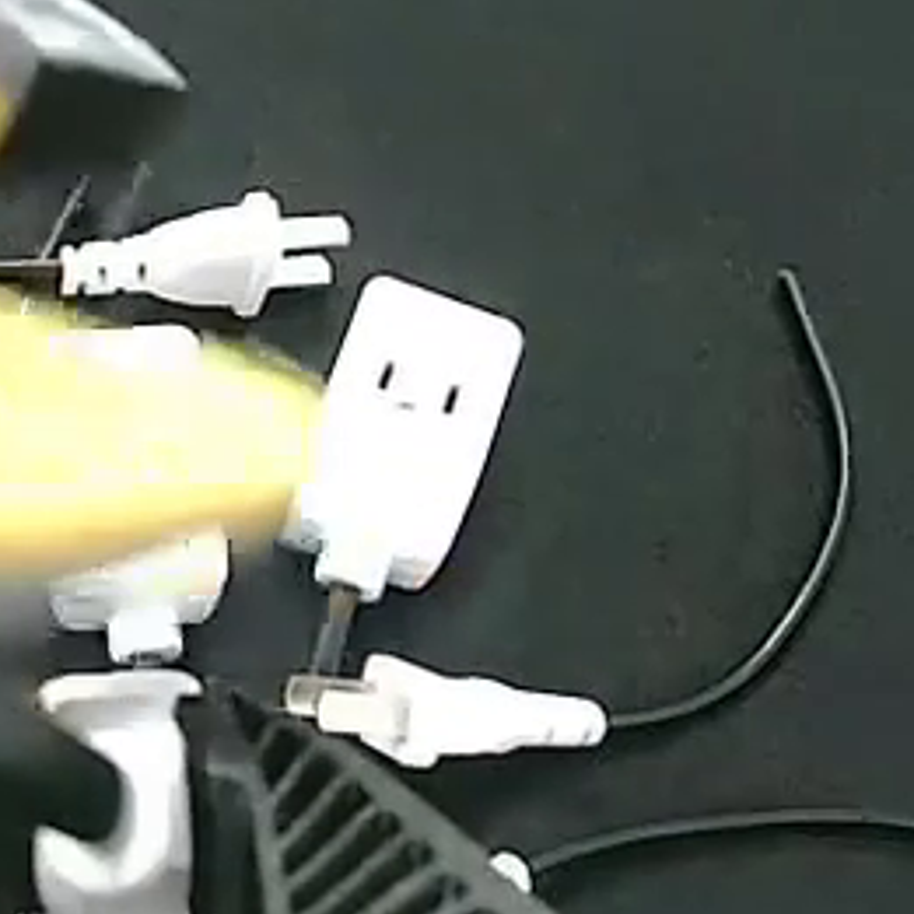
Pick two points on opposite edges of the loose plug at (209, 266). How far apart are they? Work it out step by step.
Real size: about 4.7 cm
Opposite edges: (106, 297), (348, 225)
Size in the image = sqrt((348 - 106)^2 + (297 - 225)^2) = 252 px
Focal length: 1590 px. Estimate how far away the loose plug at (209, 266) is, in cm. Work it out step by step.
Depth = focal length * real size / size in the image = 1590 * 4.7 / 252 = 29.7 cm
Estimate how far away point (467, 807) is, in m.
0.26
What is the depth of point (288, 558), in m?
0.27
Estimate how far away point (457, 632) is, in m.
0.27
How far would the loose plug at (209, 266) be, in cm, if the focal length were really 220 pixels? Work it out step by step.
Depth = focal length * real size / size in the image = 220 * 4.7 / 252 = 4.1 cm
